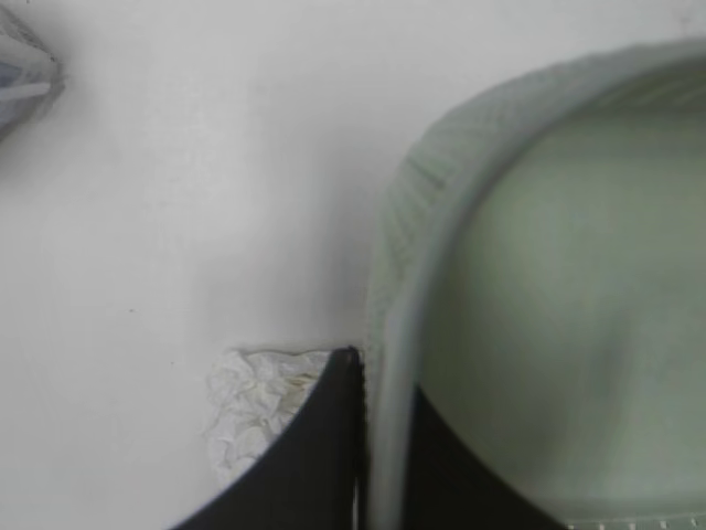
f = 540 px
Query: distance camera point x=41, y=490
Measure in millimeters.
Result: Roughly 227 millimeters
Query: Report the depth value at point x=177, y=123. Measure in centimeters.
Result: Roughly 21.4 centimeters
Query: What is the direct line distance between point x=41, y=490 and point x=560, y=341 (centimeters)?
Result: Roughly 21.6 centimeters
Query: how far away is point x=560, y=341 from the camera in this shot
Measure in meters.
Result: Roughly 0.175 meters
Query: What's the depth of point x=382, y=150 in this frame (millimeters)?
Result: Roughly 226 millimeters
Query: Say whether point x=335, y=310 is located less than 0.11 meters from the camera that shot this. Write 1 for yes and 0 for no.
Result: 0
